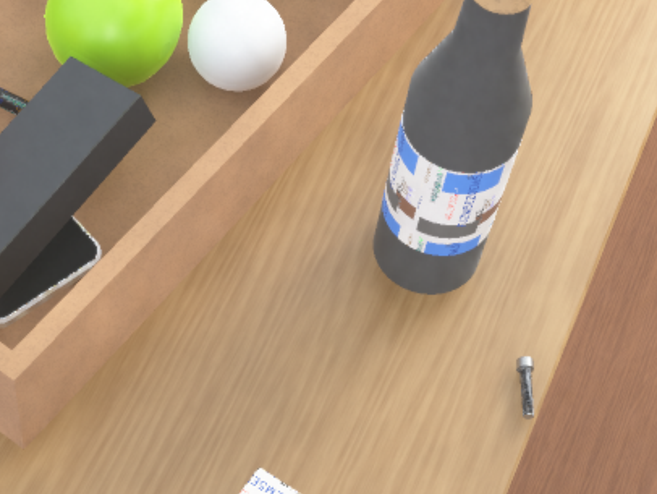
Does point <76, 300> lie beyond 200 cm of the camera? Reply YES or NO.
NO

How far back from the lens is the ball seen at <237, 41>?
approx. 88.4 cm

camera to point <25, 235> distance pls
approx. 80.5 cm

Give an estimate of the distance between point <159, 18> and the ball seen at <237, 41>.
approx. 4.5 cm

